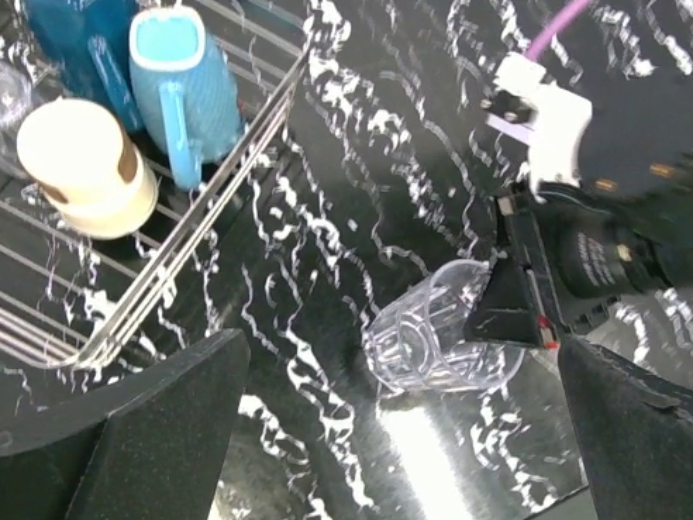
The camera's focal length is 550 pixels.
- 3D distance between the dish rack seen at (52,298) and the beige cup seen at (75,150) (centimeters): 14.2
- width of the beige cup seen at (75,150) in scene (centimeters): 7.1
- farther item, the dish rack seen at (52,298) vs the beige cup seen at (75,150): dish rack
